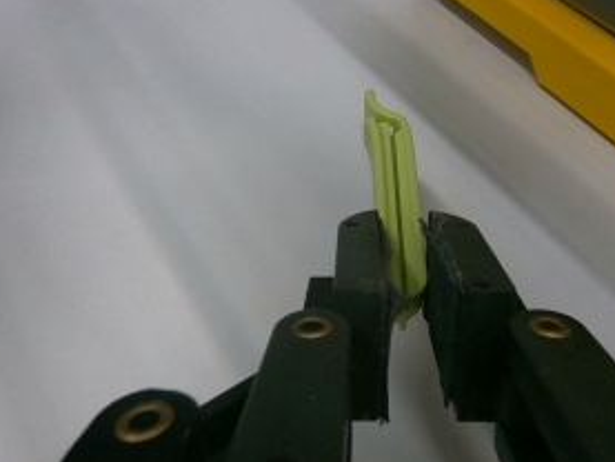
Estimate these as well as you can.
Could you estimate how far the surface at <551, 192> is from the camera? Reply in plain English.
Measured from the camera, the surface at <551, 192> is 15 cm away.
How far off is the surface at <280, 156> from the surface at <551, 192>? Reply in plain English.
The distance of the surface at <551, 192> from the surface at <280, 156> is about 9 cm.
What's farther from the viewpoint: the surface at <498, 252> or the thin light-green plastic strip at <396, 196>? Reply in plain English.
Of the surface at <498, 252> and the thin light-green plastic strip at <396, 196>, the more distant from the viewpoint is the surface at <498, 252>.
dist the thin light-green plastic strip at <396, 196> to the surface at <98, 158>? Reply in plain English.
distance from the thin light-green plastic strip at <396, 196> to the surface at <98, 158> is roughly 12 cm
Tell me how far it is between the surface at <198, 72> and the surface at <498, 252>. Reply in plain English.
The surface at <198, 72> and the surface at <498, 252> are 13 cm apart.
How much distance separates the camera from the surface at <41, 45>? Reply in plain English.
The picture puts the surface at <41, 45> at a depth of 21 cm.
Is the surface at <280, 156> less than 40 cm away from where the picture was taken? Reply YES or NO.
YES
